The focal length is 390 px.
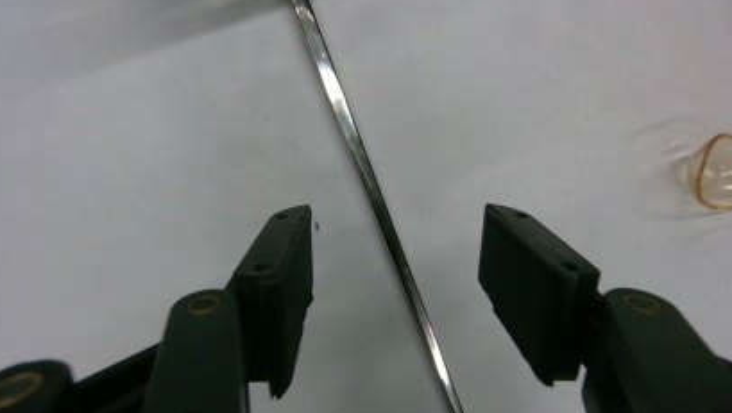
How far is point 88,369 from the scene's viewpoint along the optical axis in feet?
0.439

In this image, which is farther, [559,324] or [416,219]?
[416,219]

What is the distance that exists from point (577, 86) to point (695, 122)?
0.050 metres

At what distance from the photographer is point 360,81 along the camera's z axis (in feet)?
0.462

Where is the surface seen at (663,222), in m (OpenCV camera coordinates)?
(0.116, 0.006, 0.150)

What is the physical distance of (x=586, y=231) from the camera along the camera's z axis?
0.148 meters

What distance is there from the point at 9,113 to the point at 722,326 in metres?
0.274

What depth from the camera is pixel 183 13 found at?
13.6 centimetres

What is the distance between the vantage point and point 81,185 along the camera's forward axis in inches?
5.27

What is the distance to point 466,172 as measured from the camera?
0.473ft

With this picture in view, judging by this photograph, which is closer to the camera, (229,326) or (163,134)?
(229,326)

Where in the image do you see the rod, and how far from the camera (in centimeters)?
(346, 127), 14.1 centimeters

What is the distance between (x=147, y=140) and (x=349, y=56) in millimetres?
77

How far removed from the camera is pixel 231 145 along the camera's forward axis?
138mm

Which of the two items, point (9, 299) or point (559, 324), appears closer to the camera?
point (559, 324)

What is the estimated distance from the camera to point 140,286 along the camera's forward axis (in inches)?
5.32

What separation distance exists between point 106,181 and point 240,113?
2.05 inches

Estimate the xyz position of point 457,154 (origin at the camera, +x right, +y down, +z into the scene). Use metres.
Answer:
(0.034, -0.019, 0.144)
